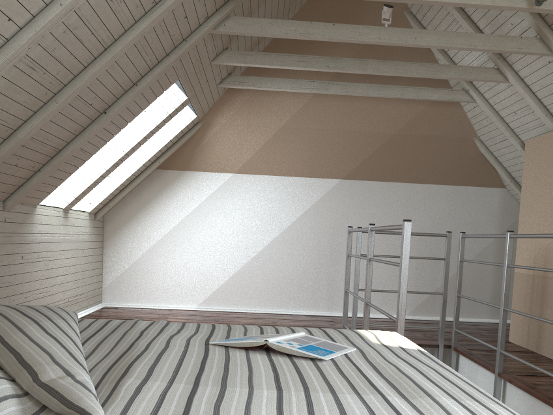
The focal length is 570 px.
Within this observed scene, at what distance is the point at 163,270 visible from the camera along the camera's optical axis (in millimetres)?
5368

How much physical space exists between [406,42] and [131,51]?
5.14 ft

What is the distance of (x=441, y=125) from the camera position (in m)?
5.16

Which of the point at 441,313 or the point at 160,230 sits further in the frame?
the point at 160,230

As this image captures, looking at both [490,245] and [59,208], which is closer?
[59,208]

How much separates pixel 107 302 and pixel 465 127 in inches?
143

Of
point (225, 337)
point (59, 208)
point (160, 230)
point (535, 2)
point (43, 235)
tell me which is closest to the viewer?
point (225, 337)

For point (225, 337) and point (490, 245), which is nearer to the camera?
point (225, 337)

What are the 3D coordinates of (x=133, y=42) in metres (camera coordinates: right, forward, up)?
(-0.66, 2.79, 0.75)

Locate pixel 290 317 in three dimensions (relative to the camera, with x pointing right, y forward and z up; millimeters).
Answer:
(130, 5132, -998)

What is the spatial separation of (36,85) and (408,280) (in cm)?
389

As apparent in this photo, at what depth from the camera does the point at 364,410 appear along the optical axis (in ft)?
2.75

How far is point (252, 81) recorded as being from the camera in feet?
15.3

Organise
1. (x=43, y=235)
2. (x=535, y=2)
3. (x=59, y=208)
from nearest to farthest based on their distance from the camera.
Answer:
(x=535, y=2)
(x=43, y=235)
(x=59, y=208)

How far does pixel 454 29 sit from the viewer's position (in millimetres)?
4296

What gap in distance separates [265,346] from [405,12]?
3983 mm

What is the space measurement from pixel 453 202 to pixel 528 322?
1670 millimetres

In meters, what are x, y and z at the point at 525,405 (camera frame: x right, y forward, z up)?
(1.34, 2.95, -1.06)

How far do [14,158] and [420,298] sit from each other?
3.83 metres

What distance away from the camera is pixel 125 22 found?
2.68m

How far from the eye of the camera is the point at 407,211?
5.47 m

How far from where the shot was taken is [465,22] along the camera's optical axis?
4.04 metres

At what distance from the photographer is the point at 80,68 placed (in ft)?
8.88
